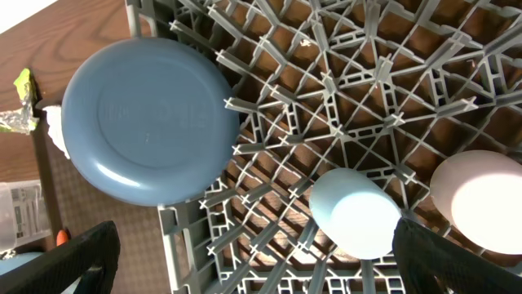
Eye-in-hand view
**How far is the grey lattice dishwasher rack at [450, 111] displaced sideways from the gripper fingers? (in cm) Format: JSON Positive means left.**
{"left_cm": -18.2}

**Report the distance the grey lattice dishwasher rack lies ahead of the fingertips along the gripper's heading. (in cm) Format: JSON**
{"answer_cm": 17.1}

